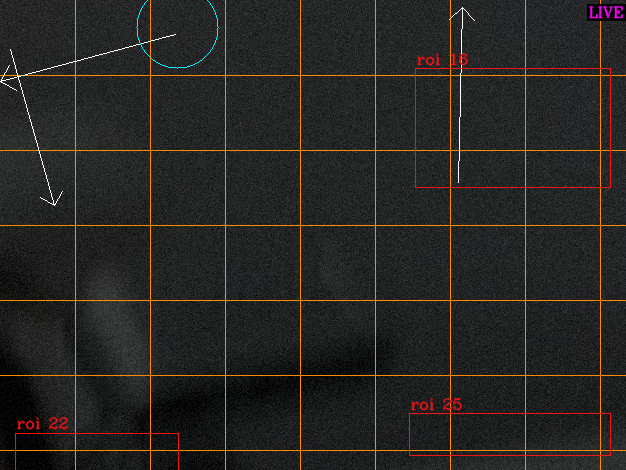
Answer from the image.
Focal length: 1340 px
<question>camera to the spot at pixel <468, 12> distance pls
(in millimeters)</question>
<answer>764</answer>
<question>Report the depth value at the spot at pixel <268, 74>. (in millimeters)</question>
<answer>784</answer>
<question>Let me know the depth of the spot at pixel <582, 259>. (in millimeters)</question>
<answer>821</answer>
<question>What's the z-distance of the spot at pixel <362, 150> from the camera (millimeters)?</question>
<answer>800</answer>
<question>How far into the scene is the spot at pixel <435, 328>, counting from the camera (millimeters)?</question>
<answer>844</answer>
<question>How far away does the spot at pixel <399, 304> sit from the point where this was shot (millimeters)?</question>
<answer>840</answer>
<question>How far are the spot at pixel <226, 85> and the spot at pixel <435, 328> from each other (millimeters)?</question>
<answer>201</answer>
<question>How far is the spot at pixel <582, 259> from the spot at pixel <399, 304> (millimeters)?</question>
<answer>114</answer>
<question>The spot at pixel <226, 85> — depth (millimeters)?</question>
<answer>789</answer>
